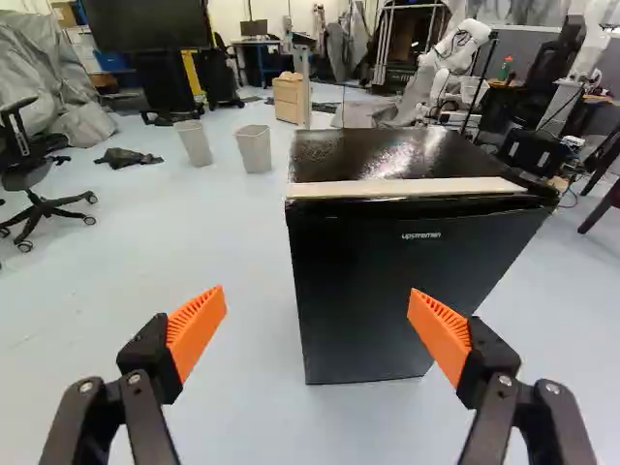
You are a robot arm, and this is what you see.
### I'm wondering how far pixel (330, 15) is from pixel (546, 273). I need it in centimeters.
870.4

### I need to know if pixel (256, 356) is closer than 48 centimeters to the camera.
No.

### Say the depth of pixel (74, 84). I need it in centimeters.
274.5

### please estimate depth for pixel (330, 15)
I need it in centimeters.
663.9

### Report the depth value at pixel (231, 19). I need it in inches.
210.3

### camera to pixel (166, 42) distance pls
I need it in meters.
2.754

